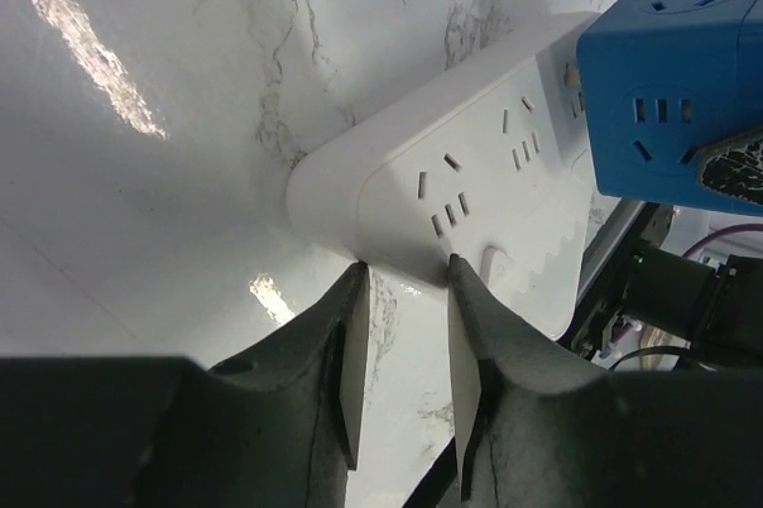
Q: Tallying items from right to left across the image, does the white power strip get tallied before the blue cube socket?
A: No.
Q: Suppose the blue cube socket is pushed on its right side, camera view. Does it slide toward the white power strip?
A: Yes.
